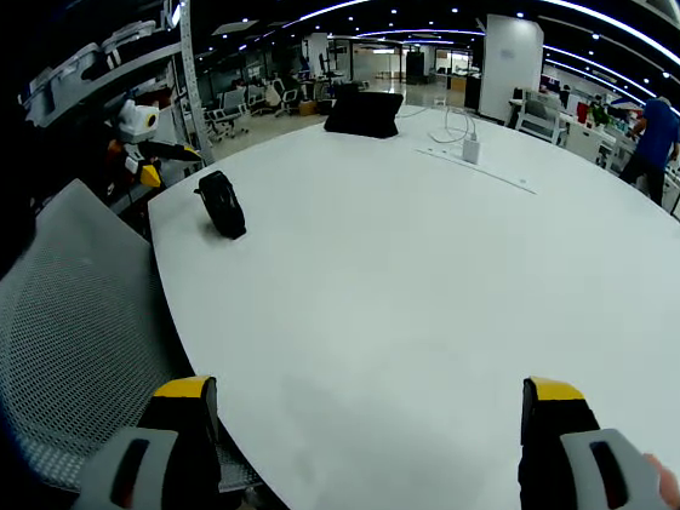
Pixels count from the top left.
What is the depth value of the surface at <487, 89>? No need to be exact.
That's 13 feet.
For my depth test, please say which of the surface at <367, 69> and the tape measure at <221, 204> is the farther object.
The surface at <367, 69> sits farther back.
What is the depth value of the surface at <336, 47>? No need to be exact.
That's 15 feet.
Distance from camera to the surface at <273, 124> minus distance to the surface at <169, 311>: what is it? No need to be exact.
It's 12 feet deeper.
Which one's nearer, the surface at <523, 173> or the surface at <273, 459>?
Going with the surface at <273, 459>.
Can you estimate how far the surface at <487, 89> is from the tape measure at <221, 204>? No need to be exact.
Around 19 feet.
